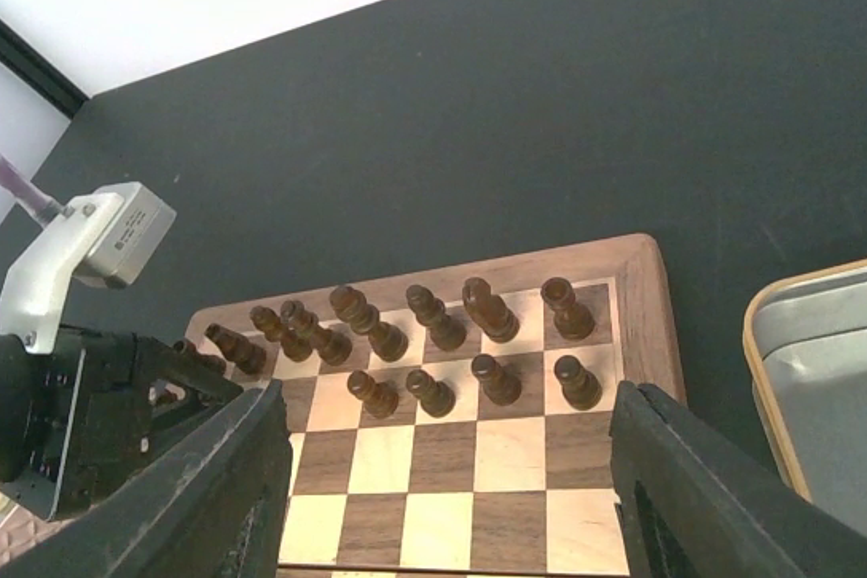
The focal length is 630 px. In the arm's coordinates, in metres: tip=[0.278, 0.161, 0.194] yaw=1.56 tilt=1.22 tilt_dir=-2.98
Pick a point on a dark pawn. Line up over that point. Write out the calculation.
Dark pawn: at (447, 330)
Going straight down, the gripper lands: below the image
Error right in the image ~ -0.068 m
Error up in the image ~ 0.113 m
Image right, in the arm's axes = (cos(yaw), sin(yaw)) = (cos(1.56), sin(1.56)) = (0.011, 1.000)
Image up, in the arm's axes = (-sin(yaw), cos(yaw)) = (-1.000, 0.011)
Move = error right * image right + error up * image up = -0.068 * (0.011, 1.000) + 0.113 * (-1.000, 0.011) = (-0.114, -0.067) m
Goal = tip + move = (0.278, 0.161) + (-0.114, -0.067) = (0.164, 0.094) m
Distance to move = sqrt((-0.114)**2 + (-0.067)**2) = 0.132 m
Lined up before the move (within 0.02 m)? 0.132 >= 0.02, so no
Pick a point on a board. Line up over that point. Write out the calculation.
Board: at (490, 489)
Going straight down, the gripper lands: below the image
Error right in the image ~ -0.055 m
Error up in the image ~ 0.042 m
Image right, in the arm's axes = (cos(yaw), sin(yaw)) = (cos(1.56), sin(1.56)) = (0.011, 1.000)
Image up, in the arm's axes = (-sin(yaw), cos(yaw)) = (-1.000, 0.011)
Move = error right * image right + error up * image up = -0.055 * (0.011, 1.000) + 0.042 * (-1.000, 0.011) = (-0.043, -0.055) m
Goal = tip + move = (0.278, 0.161) + (-0.043, -0.055) = (0.235, 0.106) m
Distance to move = sqrt((-0.043)**2 + (-0.055)**2) = 0.070 m
Lined up before the move (within 0.02 m)? 0.070 >= 0.02, so no
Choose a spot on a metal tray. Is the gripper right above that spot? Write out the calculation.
Metal tray: at (847, 341)
Going straight down, the gripper lands: below the image
Error right in the image ~ 0.091 m
Error up in the image ~ 0.086 m
Image right, in the arm's axes = (cos(yaw), sin(yaw)) = (cos(1.56), sin(1.56)) = (0.011, 1.000)
Image up, in the arm's axes = (-sin(yaw), cos(yaw)) = (-1.000, 0.011)
Move = error right * image right + error up * image up = 0.091 * (0.011, 1.000) + 0.086 * (-1.000, 0.011) = (-0.085, 0.092) m
Goal = tip + move = (0.278, 0.161) + (-0.085, 0.092) = (0.193, 0.253) m
Distance to move = sqrt((-0.085)**2 + 0.092**2) = 0.125 m
Lined up (within 0.02 m)? 0.125 >= 0.02, so no
